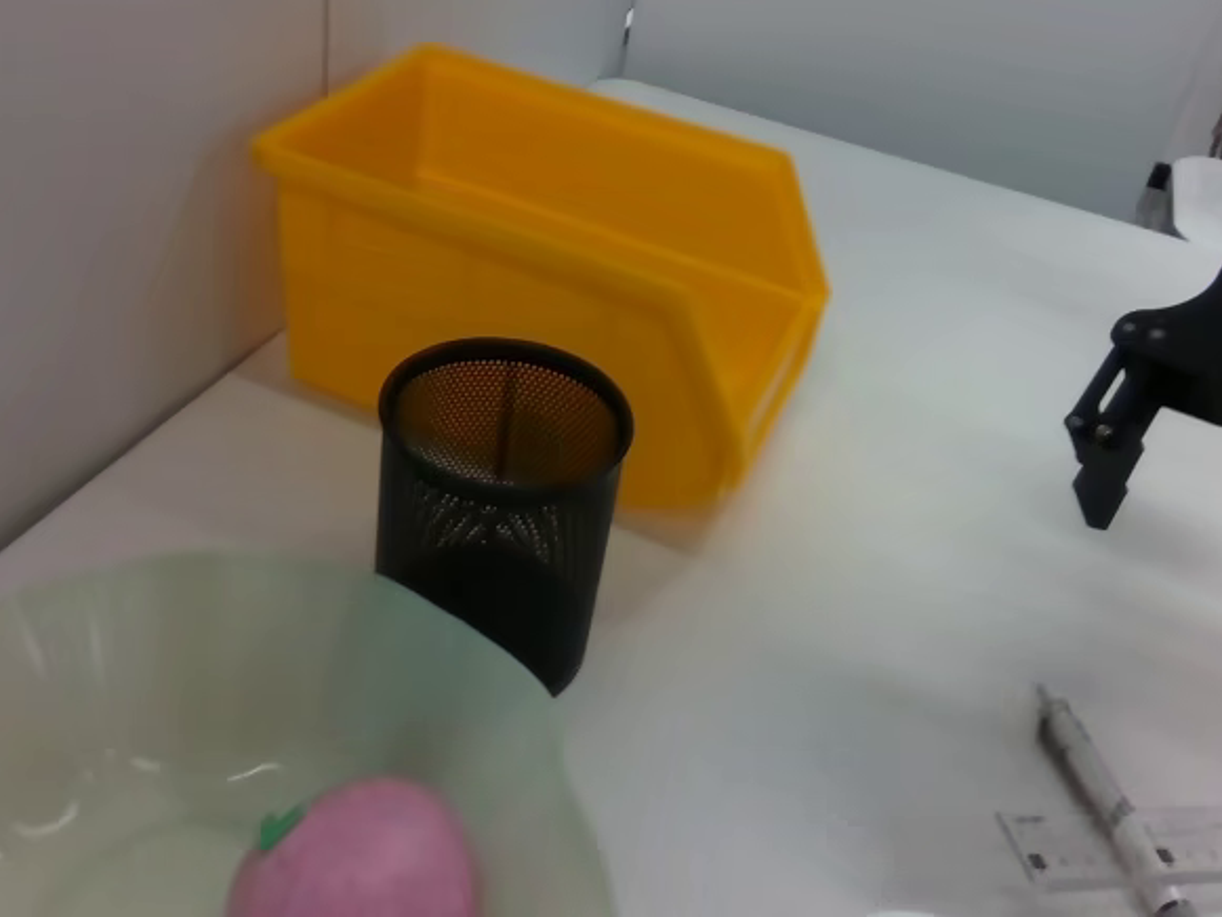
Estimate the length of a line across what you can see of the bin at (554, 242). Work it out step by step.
Real size: about 24.5 cm
Edges: (277, 196), (806, 363)
Apparent size = sqrt((806 - 277)^2 + (363 - 196)^2) = 555 px
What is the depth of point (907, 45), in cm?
89.9
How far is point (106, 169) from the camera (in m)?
0.458
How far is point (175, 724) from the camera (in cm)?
40.5
